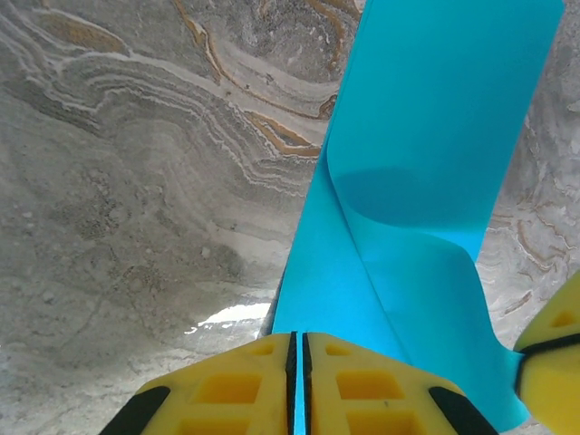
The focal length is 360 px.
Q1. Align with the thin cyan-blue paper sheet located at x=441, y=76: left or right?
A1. right

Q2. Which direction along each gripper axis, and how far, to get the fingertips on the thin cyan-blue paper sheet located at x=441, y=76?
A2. 0.051 metres right, 0.063 metres up, 0.068 metres forward

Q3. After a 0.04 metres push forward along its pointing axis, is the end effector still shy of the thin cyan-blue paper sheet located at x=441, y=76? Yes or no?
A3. yes

